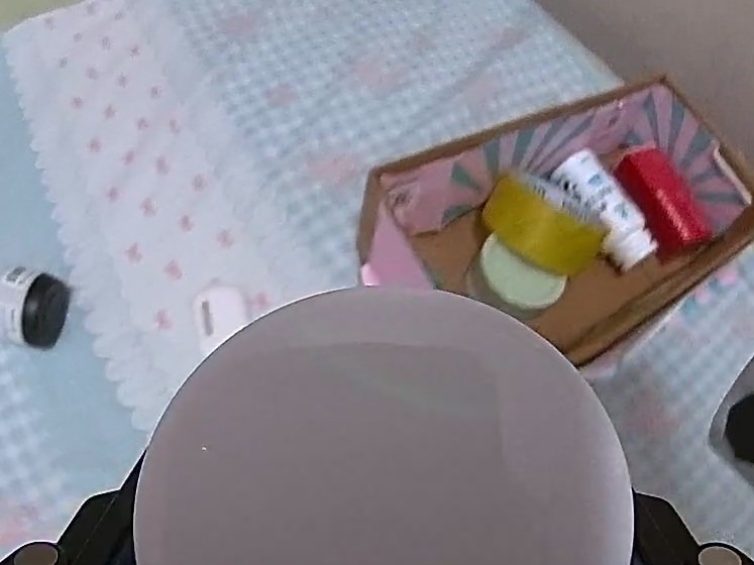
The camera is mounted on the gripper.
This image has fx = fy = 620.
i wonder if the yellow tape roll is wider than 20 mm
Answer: yep
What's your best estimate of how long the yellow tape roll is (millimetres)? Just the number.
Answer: 92
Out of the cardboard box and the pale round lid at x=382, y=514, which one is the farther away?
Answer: cardboard box
